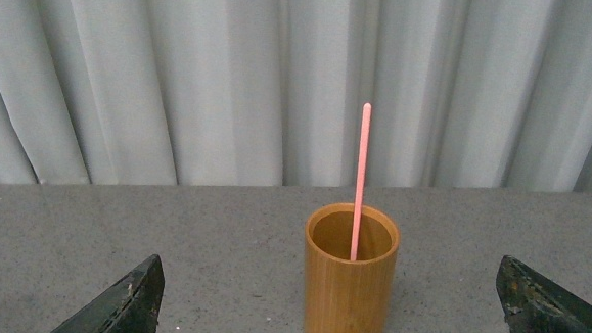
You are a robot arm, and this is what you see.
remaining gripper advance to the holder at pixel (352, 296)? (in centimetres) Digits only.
16.8

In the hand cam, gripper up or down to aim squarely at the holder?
down

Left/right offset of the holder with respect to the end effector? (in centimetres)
right by 4.5

